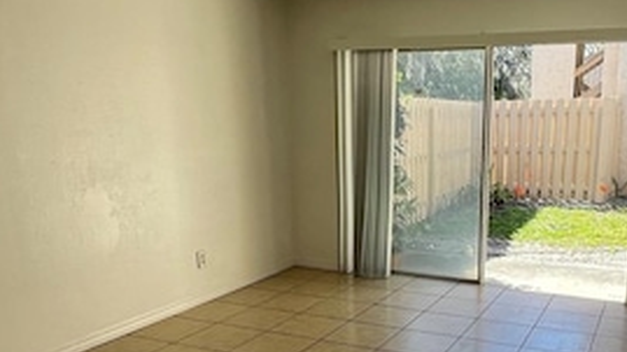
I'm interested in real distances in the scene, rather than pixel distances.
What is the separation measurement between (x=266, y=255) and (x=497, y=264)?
2012 mm

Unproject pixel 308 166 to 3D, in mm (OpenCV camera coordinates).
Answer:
(4, -55, 5301)

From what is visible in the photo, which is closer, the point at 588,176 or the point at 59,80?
the point at 59,80

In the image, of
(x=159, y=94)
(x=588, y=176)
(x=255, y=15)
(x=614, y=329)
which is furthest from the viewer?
(x=588, y=176)

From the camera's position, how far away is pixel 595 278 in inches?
182

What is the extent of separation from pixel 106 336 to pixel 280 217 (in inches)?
74.2

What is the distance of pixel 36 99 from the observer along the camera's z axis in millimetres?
3435

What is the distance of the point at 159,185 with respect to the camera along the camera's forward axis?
4184 millimetres

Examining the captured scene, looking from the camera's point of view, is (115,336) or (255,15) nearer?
(115,336)

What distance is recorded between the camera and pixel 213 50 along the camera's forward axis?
180 inches

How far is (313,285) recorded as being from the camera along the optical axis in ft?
16.0

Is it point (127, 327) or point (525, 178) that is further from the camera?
point (525, 178)

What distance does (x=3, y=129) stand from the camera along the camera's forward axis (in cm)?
329

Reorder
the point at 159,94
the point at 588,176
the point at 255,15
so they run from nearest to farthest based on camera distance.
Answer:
the point at 159,94 → the point at 255,15 → the point at 588,176

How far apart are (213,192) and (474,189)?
1963 mm

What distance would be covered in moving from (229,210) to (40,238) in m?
1.55

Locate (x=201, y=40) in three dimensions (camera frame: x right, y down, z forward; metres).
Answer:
(-0.70, -0.87, 4.47)

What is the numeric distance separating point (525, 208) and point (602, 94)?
2.22 m

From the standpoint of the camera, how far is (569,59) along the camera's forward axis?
8.52m

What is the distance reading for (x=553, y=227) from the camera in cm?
636

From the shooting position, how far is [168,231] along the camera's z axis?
4.27 meters

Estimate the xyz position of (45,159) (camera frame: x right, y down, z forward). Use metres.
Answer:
(-1.33, -0.05, 3.47)

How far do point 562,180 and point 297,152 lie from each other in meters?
4.00
